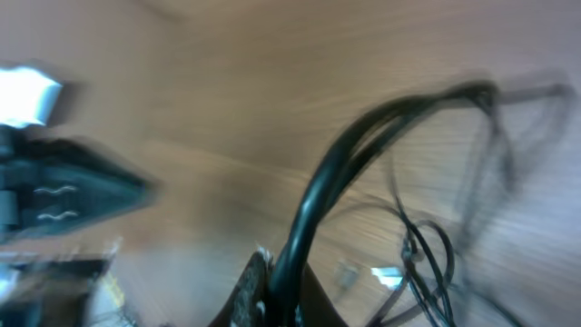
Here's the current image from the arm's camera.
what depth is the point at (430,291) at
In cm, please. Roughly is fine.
29 cm.
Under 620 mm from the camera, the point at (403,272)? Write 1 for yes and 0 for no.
1
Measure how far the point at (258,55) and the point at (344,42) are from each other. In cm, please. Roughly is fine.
21 cm.
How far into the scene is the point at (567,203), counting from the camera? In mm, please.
235 mm.
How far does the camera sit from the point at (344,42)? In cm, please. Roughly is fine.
43 cm.
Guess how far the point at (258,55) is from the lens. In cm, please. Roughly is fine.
58 cm.
